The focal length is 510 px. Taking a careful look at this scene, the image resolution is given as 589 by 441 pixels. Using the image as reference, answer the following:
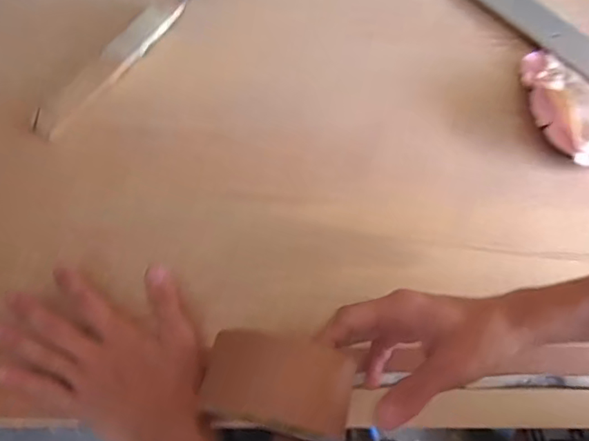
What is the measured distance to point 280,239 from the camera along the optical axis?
1.441 ft

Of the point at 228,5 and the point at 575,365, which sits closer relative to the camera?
the point at 575,365

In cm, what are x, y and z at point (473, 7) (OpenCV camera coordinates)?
(18.1, -21.6, 51.7)

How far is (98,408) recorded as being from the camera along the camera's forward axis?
1.180 ft

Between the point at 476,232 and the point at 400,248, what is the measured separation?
6.9cm

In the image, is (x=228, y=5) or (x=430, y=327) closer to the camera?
(x=430, y=327)

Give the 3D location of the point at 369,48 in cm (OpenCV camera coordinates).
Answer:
(7.3, -16.7, 49.9)

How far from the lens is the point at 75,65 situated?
1.592ft

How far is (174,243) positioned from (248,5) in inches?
10.02

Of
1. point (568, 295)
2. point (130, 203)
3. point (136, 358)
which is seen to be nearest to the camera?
point (568, 295)

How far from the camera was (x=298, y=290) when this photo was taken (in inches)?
16.73

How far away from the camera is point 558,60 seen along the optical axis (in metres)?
0.488

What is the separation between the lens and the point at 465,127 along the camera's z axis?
0.473 metres

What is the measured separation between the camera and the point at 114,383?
364 millimetres

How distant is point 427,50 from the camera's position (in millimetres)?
504

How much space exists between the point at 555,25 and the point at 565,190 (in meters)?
0.171

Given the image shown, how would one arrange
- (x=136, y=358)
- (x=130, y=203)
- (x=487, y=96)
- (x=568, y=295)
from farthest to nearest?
(x=487, y=96), (x=130, y=203), (x=136, y=358), (x=568, y=295)

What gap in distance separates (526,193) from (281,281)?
23.4 cm

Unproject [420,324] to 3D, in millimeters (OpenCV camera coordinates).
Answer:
(81, 67, 325)

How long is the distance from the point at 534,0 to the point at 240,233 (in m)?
0.382

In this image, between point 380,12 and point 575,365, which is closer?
point 575,365

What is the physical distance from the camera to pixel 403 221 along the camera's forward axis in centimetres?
44.4

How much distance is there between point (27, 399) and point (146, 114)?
0.255m
